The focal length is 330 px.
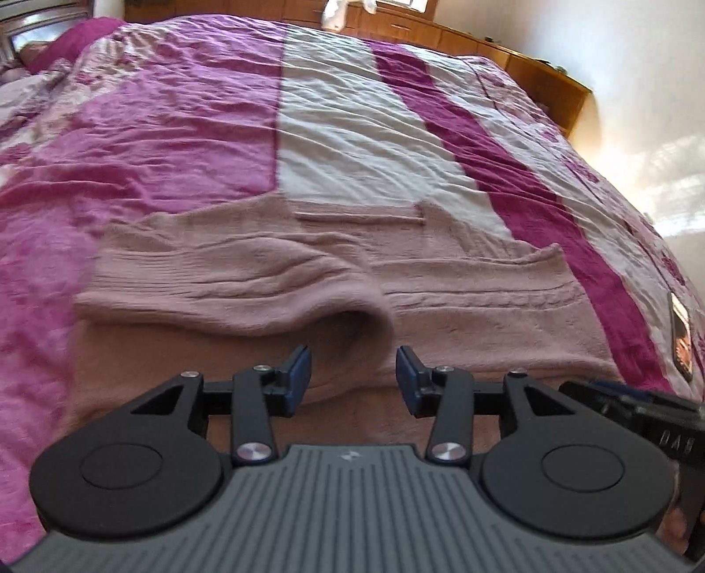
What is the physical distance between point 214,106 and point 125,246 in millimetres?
389

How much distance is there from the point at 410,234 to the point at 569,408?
0.27m

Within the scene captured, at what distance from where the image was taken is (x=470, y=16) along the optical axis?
2.05 metres

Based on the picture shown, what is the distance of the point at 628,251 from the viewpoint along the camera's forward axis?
0.45 metres

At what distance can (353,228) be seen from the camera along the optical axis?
316 mm

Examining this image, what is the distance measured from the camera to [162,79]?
588 mm

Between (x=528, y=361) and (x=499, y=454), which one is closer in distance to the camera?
(x=499, y=454)

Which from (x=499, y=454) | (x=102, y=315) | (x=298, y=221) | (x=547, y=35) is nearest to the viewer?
(x=499, y=454)

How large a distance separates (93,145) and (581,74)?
8.332 feet

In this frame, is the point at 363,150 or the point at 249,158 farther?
the point at 363,150

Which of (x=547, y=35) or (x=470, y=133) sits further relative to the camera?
(x=547, y=35)

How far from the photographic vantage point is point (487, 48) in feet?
6.01

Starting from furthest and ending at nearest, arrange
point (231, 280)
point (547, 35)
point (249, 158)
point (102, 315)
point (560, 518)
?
point (547, 35)
point (249, 158)
point (231, 280)
point (102, 315)
point (560, 518)

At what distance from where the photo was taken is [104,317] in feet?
0.52

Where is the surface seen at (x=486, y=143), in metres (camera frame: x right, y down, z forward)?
(0.273, -0.273, 0.596)

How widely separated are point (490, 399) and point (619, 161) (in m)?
2.08

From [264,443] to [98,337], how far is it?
169mm

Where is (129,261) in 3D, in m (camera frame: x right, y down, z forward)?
(-0.166, -0.012, 0.205)

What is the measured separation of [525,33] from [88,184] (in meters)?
3.12

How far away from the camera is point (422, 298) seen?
24.9 centimetres

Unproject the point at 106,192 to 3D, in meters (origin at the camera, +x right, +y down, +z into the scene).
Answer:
(-0.274, -0.095, 0.283)

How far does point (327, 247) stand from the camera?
24.9 cm

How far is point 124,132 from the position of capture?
1.277 ft
